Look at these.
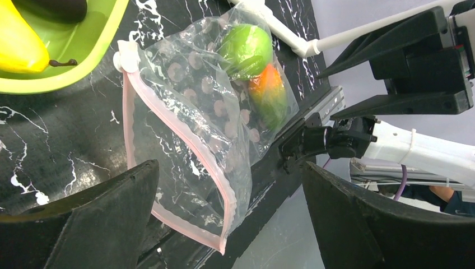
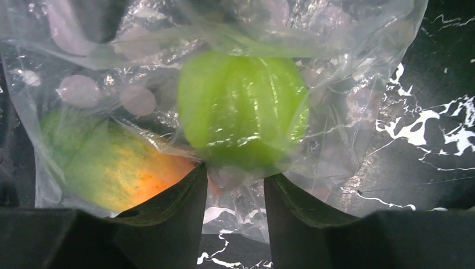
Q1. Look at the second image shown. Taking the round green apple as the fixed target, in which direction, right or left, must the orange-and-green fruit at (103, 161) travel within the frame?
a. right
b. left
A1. a

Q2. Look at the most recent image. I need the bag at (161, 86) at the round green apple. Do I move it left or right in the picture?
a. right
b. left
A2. a

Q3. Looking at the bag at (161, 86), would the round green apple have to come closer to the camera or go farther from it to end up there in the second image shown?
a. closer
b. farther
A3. b

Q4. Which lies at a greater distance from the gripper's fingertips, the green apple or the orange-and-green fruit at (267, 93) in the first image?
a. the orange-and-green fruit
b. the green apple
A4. a

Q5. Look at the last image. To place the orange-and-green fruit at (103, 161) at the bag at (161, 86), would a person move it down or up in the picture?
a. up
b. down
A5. a

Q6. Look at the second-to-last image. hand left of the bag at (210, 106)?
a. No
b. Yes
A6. a

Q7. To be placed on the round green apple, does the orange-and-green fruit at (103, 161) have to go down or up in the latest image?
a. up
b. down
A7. a

